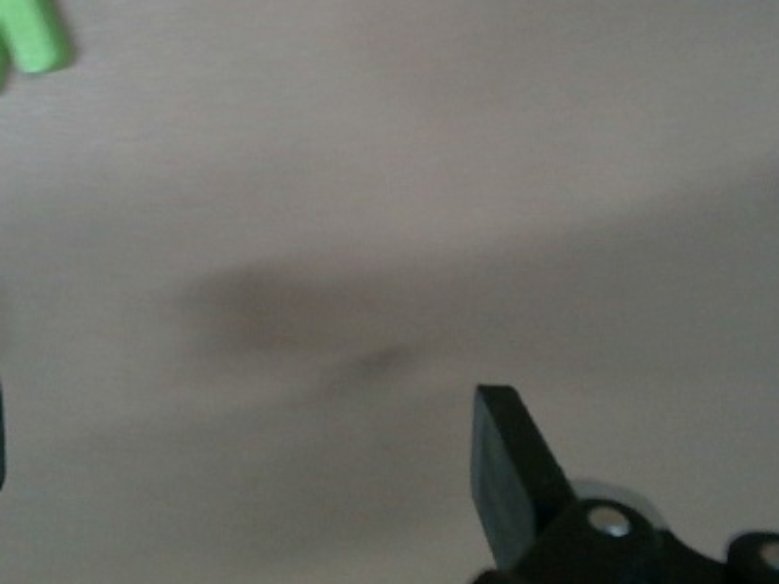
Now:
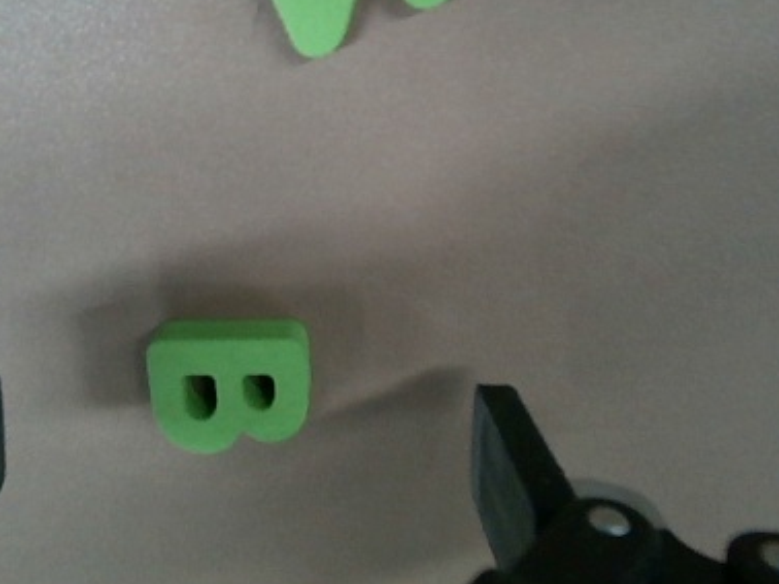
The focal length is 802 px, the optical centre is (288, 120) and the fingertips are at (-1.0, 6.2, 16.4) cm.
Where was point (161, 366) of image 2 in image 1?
out of view
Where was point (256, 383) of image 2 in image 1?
out of view
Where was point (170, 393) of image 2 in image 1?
out of view
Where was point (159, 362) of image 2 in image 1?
out of view
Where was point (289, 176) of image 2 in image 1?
out of view
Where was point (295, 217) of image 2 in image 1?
out of view
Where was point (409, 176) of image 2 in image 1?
[29, 196]
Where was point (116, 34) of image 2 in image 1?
out of view
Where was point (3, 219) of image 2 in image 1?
out of view
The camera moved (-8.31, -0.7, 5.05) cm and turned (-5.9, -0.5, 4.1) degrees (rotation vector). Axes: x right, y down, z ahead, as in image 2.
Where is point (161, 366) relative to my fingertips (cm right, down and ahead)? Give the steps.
Same point in image 1: out of view, so can't triangulate
Depth by eye ≈ 15.4 cm
Right of the camera = (x − centre x) × depth ÷ focal length = (161 − 288) × 15.4 ÷ 802 = -2.4 cm
Down from the camera = (y − centre y) × depth ÷ focal length = (366 − 120) × 15.4 ÷ 802 = 4.7 cm
Offset = (right, down, depth) − fingertips = (-2.4, 4.7, 15.4) − (-1.0, 6.2, 16.4) = (-1.4, -1.5, -1.0) cm
Would the fingertips close on that exact spot? maybe
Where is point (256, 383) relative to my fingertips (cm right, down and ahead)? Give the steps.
Same point in image 1: out of view, so can't triangulate
Depth by eye ≈ 15.7 cm
Right of the camera = (x − centre x) × depth ÷ focal length = (256 − 288) × 15.7 ÷ 802 = -0.6 cm
Down from the camera = (y − centre y) × depth ÷ focal length = (383 − 120) × 15.7 ÷ 802 = 5.1 cm
Offset = (right, down, depth) − fingertips = (-0.6, 5.1, 15.7) − (-1.0, 6.2, 16.4) = (0.4, -1.1, -0.7) cm
Would the fingertips close on that exact spot? maybe
